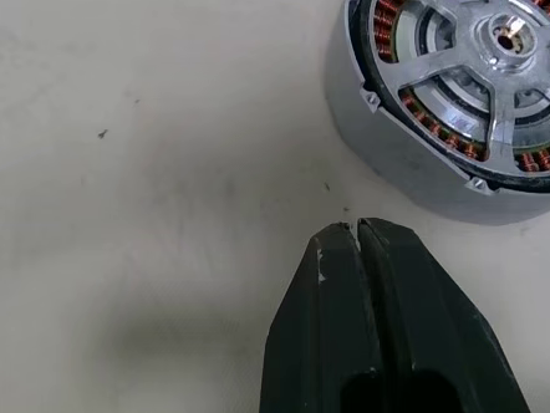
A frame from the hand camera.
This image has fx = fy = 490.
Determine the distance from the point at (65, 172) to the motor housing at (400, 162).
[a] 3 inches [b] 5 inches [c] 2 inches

a

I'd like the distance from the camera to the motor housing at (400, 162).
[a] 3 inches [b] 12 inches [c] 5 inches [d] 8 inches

c

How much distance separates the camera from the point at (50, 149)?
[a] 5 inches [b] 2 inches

a

